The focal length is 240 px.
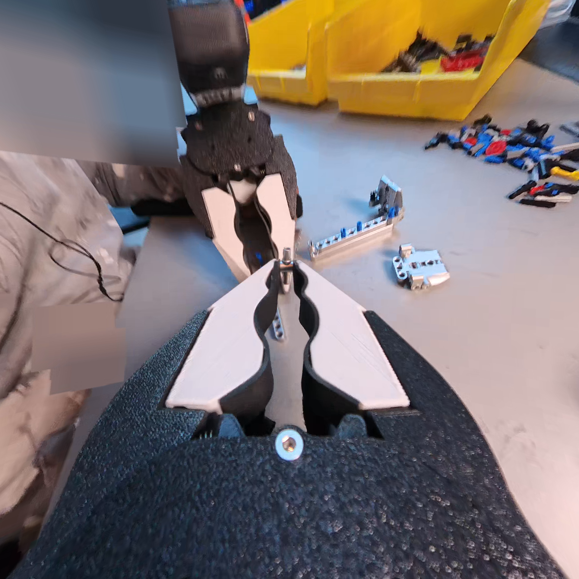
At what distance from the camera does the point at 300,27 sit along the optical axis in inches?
20.65

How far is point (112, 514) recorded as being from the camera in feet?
0.139

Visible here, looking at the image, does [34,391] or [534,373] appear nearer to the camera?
[534,373]

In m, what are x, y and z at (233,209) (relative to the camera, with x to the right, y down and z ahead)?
(-0.048, -0.068, 0.207)

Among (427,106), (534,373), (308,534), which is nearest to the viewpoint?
(308,534)

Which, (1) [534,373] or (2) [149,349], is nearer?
(1) [534,373]

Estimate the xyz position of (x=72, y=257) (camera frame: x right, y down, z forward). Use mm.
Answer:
(-238, -35, 266)

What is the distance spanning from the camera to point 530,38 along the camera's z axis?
369 mm

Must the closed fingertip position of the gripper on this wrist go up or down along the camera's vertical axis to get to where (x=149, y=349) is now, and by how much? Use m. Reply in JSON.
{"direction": "down", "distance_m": 0.072}

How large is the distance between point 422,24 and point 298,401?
0.682m

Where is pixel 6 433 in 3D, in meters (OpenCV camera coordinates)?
(-0.242, 0.123, 0.207)

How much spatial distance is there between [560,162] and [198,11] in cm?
31.7

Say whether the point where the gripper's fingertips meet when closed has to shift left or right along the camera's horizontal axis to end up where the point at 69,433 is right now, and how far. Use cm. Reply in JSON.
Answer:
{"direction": "left", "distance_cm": 19.2}

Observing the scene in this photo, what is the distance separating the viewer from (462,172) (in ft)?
0.850

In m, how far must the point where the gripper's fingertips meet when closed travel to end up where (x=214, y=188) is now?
0.108

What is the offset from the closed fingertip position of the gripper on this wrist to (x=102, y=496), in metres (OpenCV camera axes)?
(-0.037, 0.055, -0.105)

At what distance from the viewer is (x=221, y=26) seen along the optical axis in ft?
0.395

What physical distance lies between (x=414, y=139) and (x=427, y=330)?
0.880 feet

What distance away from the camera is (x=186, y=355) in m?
0.077

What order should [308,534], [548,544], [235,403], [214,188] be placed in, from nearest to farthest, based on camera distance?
[308,534]
[235,403]
[548,544]
[214,188]

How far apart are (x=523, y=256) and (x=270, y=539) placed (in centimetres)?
25.2

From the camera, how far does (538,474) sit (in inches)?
4.97

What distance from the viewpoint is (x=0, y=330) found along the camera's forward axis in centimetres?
20.2

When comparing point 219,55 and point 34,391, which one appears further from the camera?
point 34,391

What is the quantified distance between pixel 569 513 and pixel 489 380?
0.206ft

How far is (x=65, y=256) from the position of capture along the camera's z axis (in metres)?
0.261

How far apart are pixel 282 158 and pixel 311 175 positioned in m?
0.127
